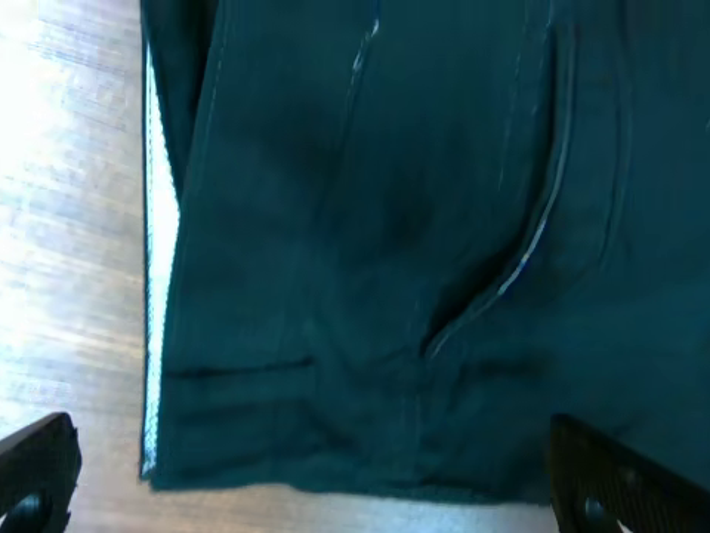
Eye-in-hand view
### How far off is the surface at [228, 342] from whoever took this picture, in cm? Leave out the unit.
18.6

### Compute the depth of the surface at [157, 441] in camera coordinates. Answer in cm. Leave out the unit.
18.7

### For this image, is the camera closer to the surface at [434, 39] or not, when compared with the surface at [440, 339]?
Yes

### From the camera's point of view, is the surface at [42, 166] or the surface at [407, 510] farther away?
surface at [407, 510]

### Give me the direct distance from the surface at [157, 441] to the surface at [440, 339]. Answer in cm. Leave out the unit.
12.6

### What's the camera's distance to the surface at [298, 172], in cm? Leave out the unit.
17.9

